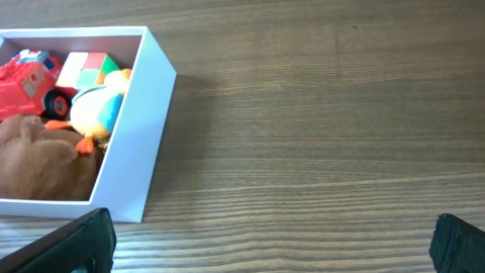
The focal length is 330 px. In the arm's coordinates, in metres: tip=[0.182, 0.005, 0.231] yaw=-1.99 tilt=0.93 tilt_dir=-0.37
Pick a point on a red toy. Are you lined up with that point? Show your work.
Red toy: pixel (17, 91)
Going straight down, the gripper lands at: (298, 265)
Gap right in the picture ≈ -0.286 m
Gap up in the picture ≈ 0.158 m
Picture right, in the arm's axes = (cos(yaw), sin(yaw)) = (cos(-1.99), sin(-1.99)) = (-0.407, -0.913)
Picture up, in the arm's axes = (-sin(yaw), cos(yaw)) = (0.913, -0.407)
Move = gap right × picture right + gap up × picture up = -0.286 × (-0.407, -0.913) + 0.158 × (0.913, -0.407) = (0.261, 0.197) m
New position = tip + move = (0.182, 0.005) + (0.261, 0.197) = (0.443, 0.202) m
Length of the move = √(0.261² + 0.197²) = 0.327 m
Lined up (within 0.02 m)? 0.327 ≥ 0.02, so no
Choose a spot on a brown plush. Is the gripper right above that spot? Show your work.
Brown plush: pixel (42, 171)
Going straight down, the gripper lands at: (298, 265)
Gap right in the picture ≈ -0.233 m
Gap up in the picture ≈ 0.075 m
Picture right, in the arm's axes = (cos(yaw), sin(yaw)) = (cos(-1.99), sin(-1.99)) = (-0.407, -0.913)
Picture up, in the arm's axes = (-sin(yaw), cos(yaw)) = (0.913, -0.407)
Move = gap right × picture right + gap up × picture up = -0.233 × (-0.407, -0.913) + 0.075 × (0.913, -0.407) = (0.163, 0.182) m
New position = tip + move = (0.182, 0.005) + (0.163, 0.182) = (0.345, 0.187) m
Length of the move = √(0.163² + 0.182²) = 0.244 m
Lined up (within 0.02 m)? 0.244 ≥ 0.02, so no
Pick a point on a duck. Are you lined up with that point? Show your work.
Duck: pixel (96, 101)
Going straight down, the gripper lands at: (298, 265)
Gap right in the picture ≈ -0.205 m
Gap up in the picture ≈ 0.151 m
Picture right, in the arm's axes = (cos(yaw), sin(yaw)) = (cos(-1.99), sin(-1.99)) = (-0.407, -0.913)
Picture up, in the arm's axes = (-sin(yaw), cos(yaw)) = (0.913, -0.407)
Move = gap right × picture right + gap up × picture up = -0.205 × (-0.407, -0.913) + 0.151 × (0.913, -0.407) = (0.221, 0.126) m
New position = tip + move = (0.182, 0.005) + (0.221, 0.126) = (0.403, 0.131) m
Length of the move = √(0.221² + 0.126²) = 0.254 m
Lined up (within 0.02 m)? 0.254 ≥ 0.02, so no
